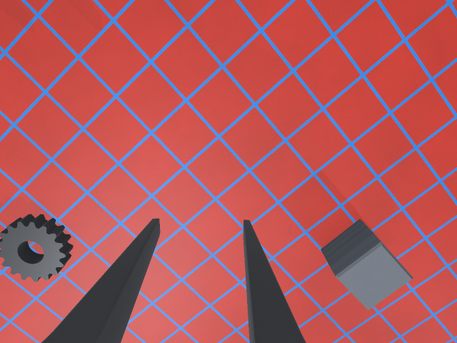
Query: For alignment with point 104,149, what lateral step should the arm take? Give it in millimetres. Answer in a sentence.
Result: The sideways correction needed to align the end effector with point 104,149 is 60 millimetres left.
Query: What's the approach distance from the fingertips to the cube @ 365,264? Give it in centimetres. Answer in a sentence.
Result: Moving straight along its axis, the tool tip reaches the level of the cube @ 365,264 after 4.0 centimetres.
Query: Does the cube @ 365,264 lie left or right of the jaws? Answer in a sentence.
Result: With respect to the fingers, the cube @ 365,264 is located on the right.
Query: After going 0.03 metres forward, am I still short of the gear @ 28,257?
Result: yep
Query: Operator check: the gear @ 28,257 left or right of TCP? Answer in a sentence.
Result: To line up with the gear @ 28,257, the gripper must shift left.
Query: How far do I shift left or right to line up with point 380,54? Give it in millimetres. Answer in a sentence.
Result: The TCP must translate sideways to align with point 380,54, by 90 millimetres right.
